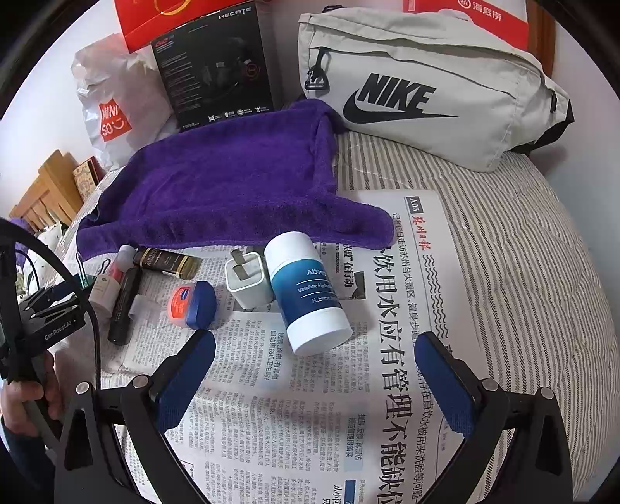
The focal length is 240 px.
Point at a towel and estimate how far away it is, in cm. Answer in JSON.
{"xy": [244, 181], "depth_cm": 24.7}
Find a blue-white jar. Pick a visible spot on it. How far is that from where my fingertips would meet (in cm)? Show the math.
Where the fingertips would meet: pixel (317, 329), depth ≈ 12.9 cm
Blue-white jar: pixel (317, 324), depth ≈ 12.2 cm
Forward = object depth - fingertip depth = 12.2 - 12.9 = -0.7 cm
Right of the fingertips ≈ 0.0 cm
Down from the fingertips ≈ -0.5 cm
Distance = √(forward² + right² + down²) = √((-0.7)² + 0.0² + (-0.5)²) = 0.9 cm
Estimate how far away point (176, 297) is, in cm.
15.4
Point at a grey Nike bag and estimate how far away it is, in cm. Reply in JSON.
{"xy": [433, 83], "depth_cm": 18.5}
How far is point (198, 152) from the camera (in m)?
0.310
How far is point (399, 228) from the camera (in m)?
0.189
